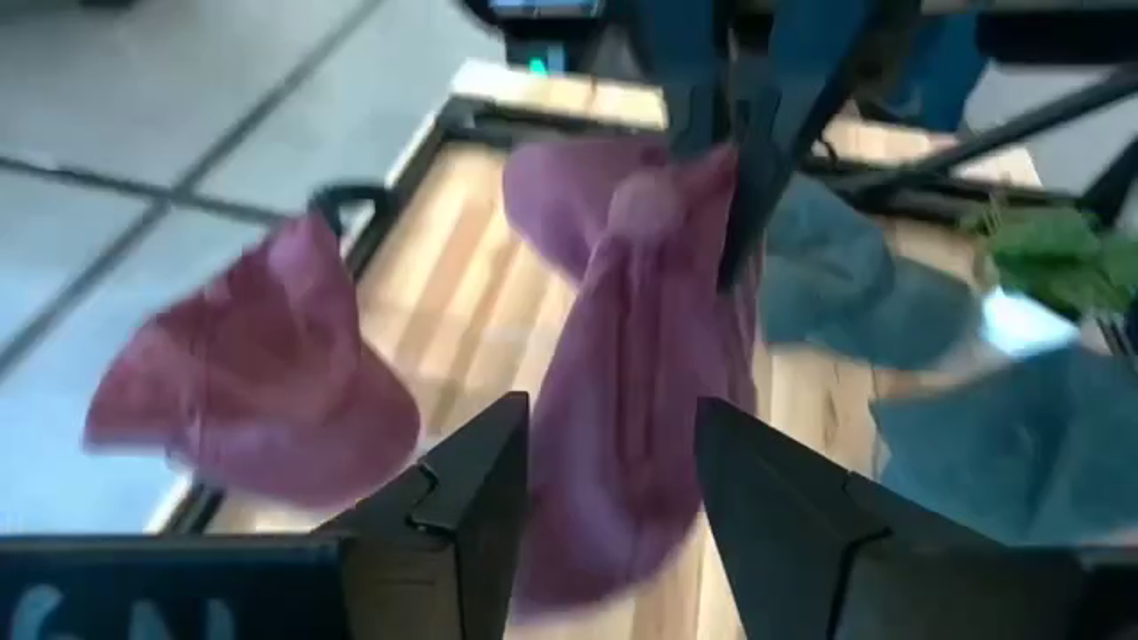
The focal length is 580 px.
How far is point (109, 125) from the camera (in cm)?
226.0
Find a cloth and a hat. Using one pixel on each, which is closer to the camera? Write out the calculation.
Cloth: at (246, 388), depth: about 36.8 cm
Hat: at (856, 301), depth: about 56.3 cm
Comparison: 36.8 < 56.3
Closer to the camera: cloth
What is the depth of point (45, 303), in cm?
168.9
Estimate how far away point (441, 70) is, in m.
2.535
